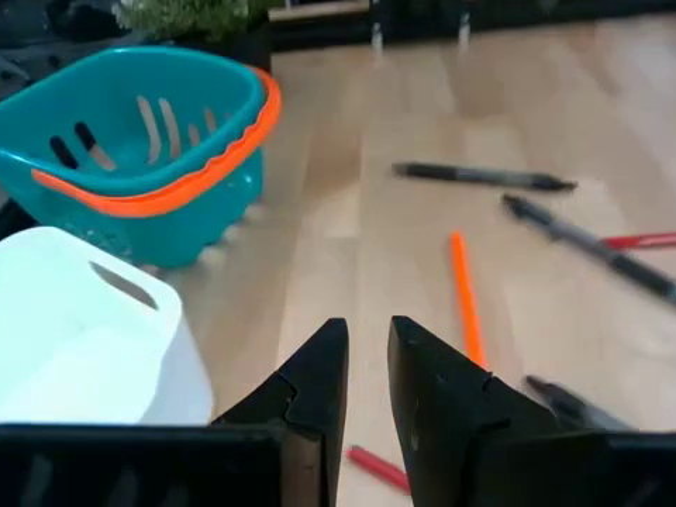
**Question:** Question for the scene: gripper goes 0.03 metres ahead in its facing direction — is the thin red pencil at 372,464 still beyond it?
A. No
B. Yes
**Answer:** B.

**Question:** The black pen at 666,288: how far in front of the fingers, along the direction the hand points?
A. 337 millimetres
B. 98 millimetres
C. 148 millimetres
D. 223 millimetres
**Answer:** C.

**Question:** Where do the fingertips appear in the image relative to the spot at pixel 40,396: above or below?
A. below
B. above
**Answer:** B.

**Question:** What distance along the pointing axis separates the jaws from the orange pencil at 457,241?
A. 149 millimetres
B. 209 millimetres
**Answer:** B.

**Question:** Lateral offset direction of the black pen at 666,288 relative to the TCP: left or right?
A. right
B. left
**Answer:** A.

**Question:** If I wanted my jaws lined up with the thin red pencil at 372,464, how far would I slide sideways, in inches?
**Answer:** Right 0.4 inches

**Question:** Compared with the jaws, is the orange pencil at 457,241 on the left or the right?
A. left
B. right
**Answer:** B.

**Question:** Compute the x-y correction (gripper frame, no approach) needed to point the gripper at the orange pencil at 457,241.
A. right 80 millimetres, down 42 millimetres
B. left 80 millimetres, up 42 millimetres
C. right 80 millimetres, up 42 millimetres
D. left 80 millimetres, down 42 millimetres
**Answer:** A.

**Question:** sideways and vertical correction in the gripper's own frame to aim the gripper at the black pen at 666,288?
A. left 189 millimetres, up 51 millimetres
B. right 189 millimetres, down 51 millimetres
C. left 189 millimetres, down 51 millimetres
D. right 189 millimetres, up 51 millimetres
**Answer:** B.

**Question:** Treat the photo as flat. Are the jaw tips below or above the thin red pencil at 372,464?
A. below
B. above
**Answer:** B.

